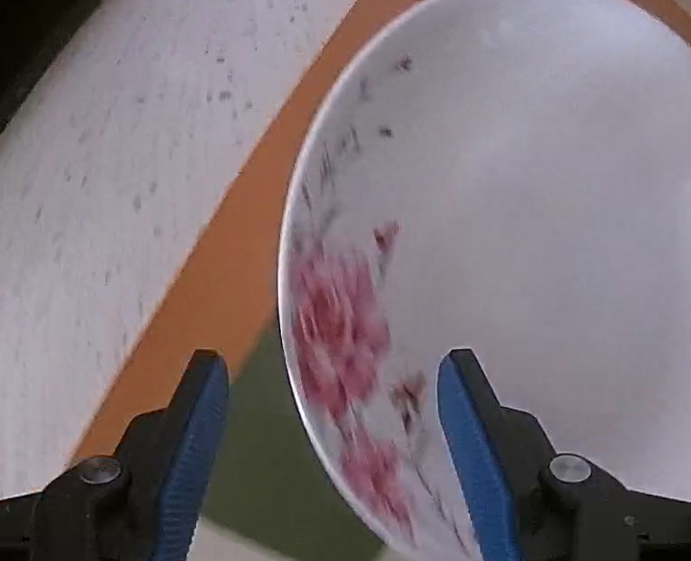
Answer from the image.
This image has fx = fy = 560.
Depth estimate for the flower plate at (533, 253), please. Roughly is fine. About 23 cm.
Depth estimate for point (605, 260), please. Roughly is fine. About 23 cm.
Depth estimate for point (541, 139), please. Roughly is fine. About 23 cm.
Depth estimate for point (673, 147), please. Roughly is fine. About 23 cm.
